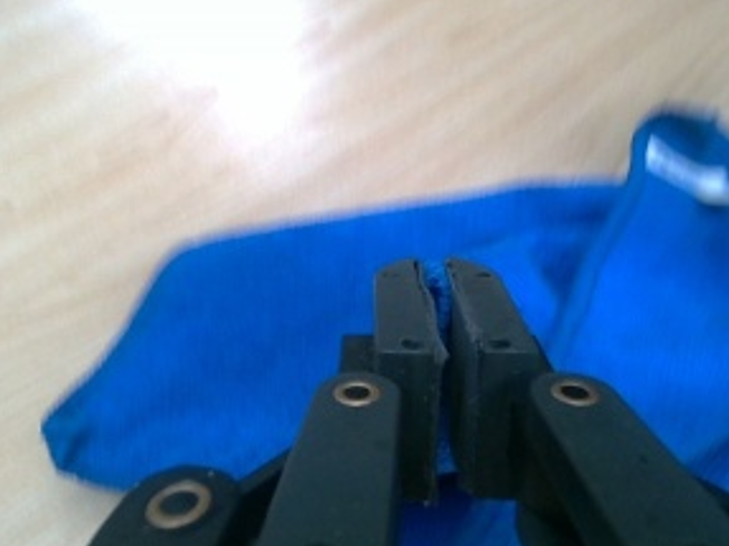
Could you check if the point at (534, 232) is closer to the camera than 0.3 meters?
Yes.
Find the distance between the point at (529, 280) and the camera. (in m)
0.178
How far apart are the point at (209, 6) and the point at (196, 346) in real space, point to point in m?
0.209
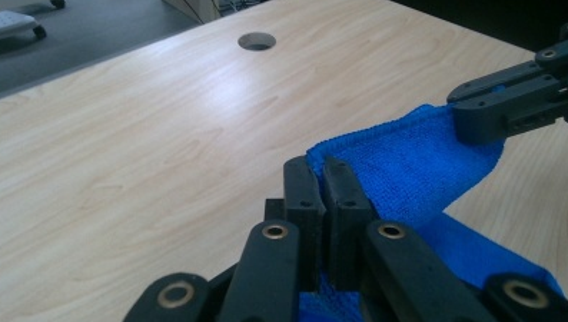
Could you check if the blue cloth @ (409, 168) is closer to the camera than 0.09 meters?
No.
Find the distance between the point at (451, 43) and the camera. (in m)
0.419
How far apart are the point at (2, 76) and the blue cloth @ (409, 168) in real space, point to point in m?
1.725
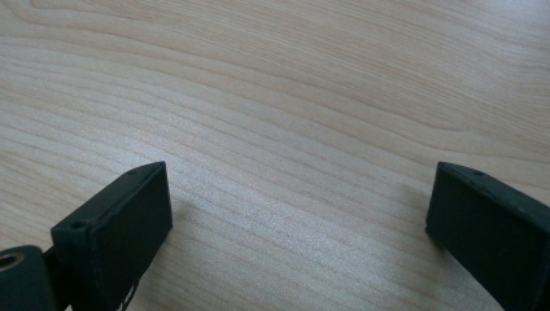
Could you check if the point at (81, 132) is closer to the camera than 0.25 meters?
Yes.
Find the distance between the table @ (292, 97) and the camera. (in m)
0.124
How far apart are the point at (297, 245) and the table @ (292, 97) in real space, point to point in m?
0.062
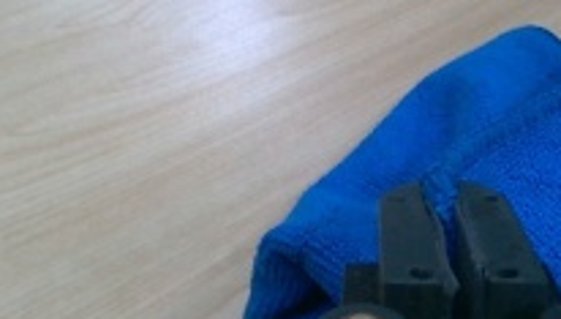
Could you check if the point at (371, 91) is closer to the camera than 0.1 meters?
No.
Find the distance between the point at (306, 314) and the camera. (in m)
0.159
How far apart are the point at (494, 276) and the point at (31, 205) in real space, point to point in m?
0.162
